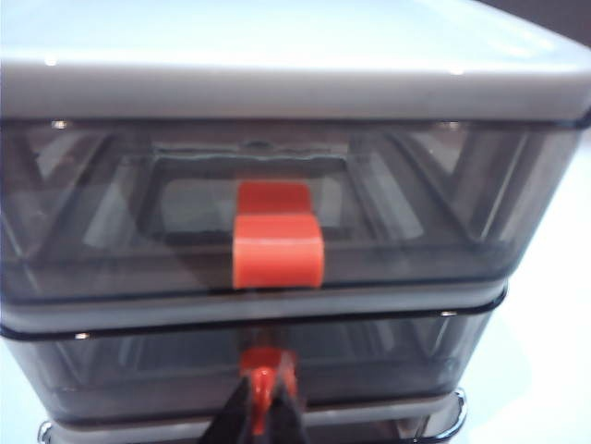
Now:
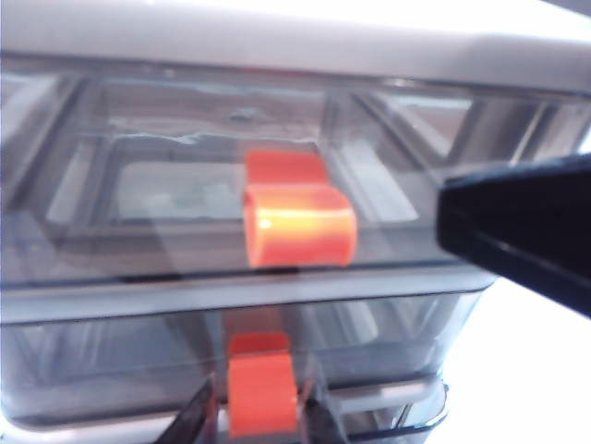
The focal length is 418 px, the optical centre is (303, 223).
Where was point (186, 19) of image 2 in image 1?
[174, 79]
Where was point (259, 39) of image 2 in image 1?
[237, 90]
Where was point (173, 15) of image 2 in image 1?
[162, 76]
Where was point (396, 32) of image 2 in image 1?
[361, 76]
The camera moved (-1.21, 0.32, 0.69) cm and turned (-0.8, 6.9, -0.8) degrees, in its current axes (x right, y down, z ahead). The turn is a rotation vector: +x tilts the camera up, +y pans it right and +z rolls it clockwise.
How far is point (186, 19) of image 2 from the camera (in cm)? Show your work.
In image 1: (174, 79)
Lens distortion: small
With the camera's turn undone = (174, 79) rotated by (0.8, -6.9, 0.8) degrees = (118, 63)
Parallax in x = 118 - 186 = -68 px
Pixels from centre = 118 - 303 = -185 px
Depth = (focal length * move right - pixels from centre * move ahead) / parallax = (418 * (-1.21) - (-185) * 0.69) / (-68) = (-505.78 - (-127.65)) / (-68) = -378.13 / (-68) = 5.6 cm
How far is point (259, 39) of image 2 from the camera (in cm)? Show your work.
In image 1: (237, 90)
Lens distortion: small
With the camera's turn undone = (237, 90) rotated by (0.8, -6.9, 0.8) degrees = (186, 79)
Parallax in x = 186 - 259 = -73 px
Pixels from centre = 186 - 303 = -117 px
Depth = (focal length * move right - pixels from centre * move ahead) / parallax = (418 * (-1.21) - (-117) * 0.69) / (-73) = (-505.78 - (-80.73)) / (-73) = -425.05 / (-73) = 5.8 cm
